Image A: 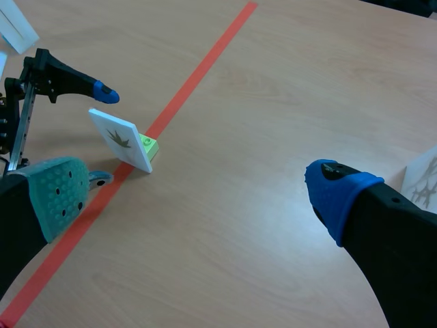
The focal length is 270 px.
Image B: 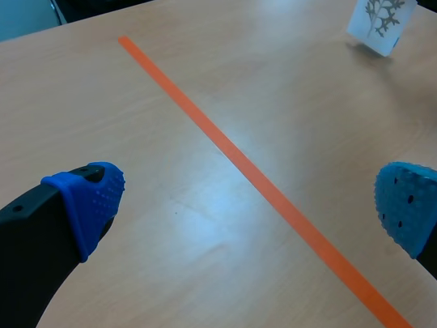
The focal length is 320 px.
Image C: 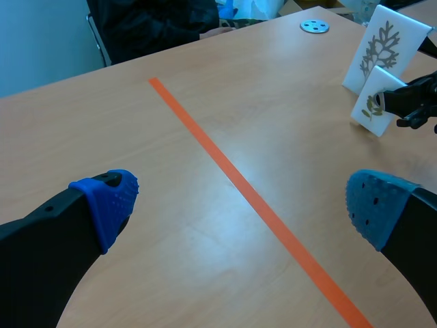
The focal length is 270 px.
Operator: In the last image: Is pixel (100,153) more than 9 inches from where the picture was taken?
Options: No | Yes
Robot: Yes
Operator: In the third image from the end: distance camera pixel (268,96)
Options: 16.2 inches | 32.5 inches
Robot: 16.2 inches
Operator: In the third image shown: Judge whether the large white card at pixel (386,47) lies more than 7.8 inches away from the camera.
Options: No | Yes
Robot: Yes
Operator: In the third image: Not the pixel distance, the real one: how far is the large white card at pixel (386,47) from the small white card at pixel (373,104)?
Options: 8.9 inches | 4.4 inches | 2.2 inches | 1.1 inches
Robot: 4.4 inches
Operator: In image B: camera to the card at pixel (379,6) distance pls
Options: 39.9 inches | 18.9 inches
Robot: 18.9 inches
